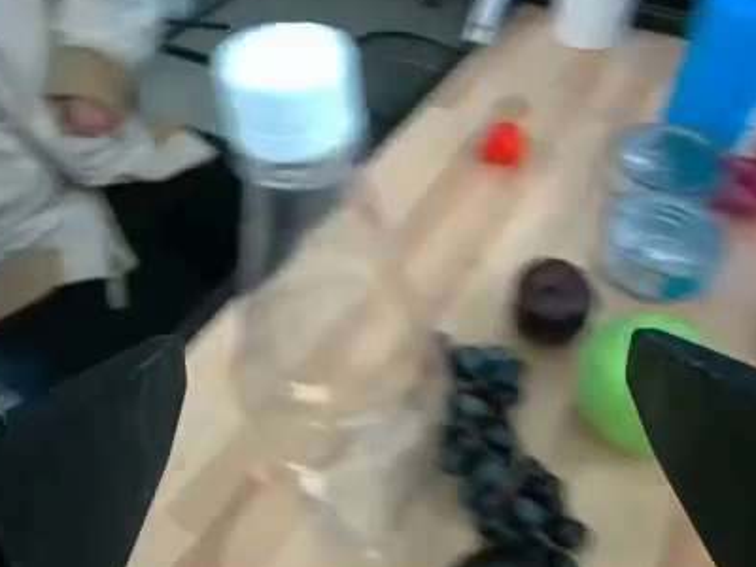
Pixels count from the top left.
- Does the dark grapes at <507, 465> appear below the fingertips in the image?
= yes
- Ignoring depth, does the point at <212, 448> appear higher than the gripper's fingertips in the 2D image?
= no
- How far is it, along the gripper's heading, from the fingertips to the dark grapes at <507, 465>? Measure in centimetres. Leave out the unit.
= 17.7
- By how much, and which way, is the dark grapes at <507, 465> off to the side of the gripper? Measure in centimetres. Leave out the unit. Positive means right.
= +6.7
